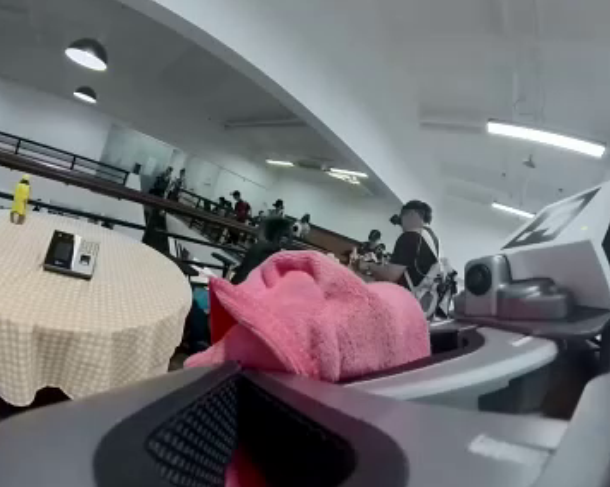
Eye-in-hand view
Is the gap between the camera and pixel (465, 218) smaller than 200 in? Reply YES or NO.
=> NO.
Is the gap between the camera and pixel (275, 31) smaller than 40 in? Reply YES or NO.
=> NO.
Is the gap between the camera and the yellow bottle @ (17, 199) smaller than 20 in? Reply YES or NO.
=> NO.
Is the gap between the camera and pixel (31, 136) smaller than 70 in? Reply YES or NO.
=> NO.
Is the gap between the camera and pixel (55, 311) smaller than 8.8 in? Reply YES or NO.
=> NO.
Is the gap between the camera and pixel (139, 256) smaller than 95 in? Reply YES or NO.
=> YES.
